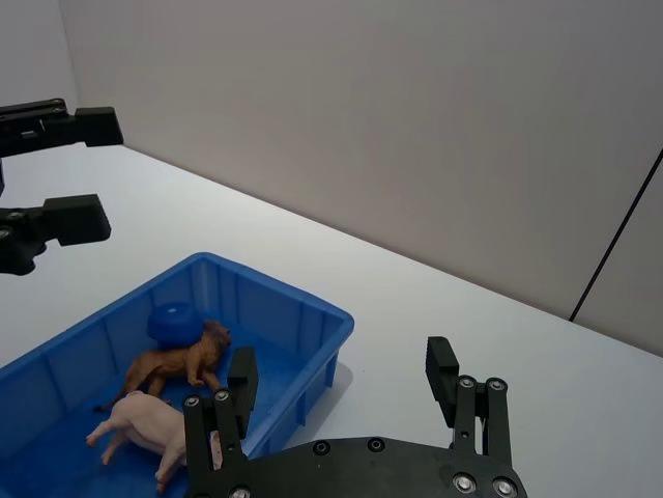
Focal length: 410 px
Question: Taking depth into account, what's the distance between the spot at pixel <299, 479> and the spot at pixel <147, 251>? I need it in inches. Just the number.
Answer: 19.0

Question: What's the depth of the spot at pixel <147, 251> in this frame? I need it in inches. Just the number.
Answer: 20.9

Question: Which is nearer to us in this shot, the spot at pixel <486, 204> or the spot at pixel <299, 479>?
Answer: spot at pixel <299, 479>

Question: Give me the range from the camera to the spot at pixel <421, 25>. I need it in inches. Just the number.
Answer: 17.8

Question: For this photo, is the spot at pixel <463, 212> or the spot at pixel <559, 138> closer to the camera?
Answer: spot at pixel <559, 138>

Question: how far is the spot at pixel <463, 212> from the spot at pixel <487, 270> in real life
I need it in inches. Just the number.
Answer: 3.3

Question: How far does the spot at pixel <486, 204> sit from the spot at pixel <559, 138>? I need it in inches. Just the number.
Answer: 4.2

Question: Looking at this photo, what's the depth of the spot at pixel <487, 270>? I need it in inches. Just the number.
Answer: 20.9

